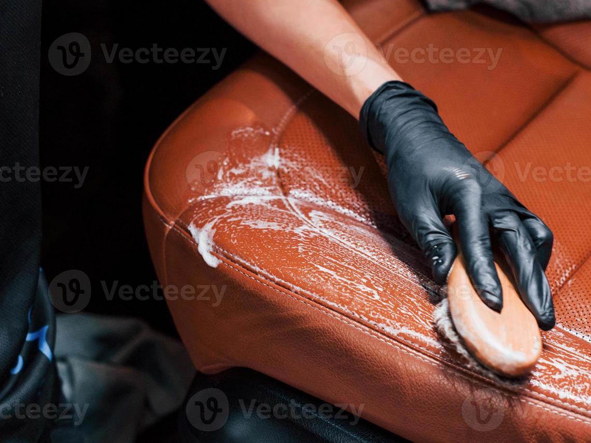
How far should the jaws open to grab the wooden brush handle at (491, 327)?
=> 4.4cm
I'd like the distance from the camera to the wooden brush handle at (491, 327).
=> 58.1cm
